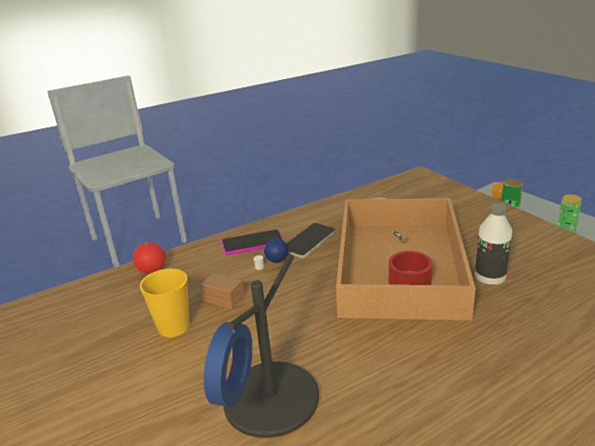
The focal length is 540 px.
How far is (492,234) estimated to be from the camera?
1075mm

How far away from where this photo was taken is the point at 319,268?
1227 millimetres

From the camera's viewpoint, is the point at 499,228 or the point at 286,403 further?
the point at 499,228

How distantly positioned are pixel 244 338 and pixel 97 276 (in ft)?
2.11

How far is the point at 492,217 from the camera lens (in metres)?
1.08

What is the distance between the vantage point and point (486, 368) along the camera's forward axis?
918mm

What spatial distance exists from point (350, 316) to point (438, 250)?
0.32 metres

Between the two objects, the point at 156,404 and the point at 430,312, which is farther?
the point at 430,312

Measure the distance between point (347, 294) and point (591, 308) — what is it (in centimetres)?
47.7

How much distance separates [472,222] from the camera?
4.472 ft

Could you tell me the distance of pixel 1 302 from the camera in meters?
2.62

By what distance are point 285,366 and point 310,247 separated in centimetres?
40.7

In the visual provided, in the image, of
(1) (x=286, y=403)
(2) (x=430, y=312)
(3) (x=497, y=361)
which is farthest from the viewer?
(2) (x=430, y=312)

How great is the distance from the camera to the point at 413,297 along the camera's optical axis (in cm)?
102.3

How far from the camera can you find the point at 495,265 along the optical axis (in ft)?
3.62

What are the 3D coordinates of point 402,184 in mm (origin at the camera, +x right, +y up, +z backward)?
(310, 114, -1592)

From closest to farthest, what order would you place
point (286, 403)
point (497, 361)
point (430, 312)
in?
point (286, 403) → point (497, 361) → point (430, 312)

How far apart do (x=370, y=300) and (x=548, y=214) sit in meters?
1.37

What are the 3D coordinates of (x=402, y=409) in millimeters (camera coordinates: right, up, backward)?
(167, -297, -855)

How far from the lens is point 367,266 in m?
1.22

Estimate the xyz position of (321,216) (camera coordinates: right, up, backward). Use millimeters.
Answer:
(64, 16, -1448)

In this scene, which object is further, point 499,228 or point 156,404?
point 499,228

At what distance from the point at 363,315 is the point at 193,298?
0.36m
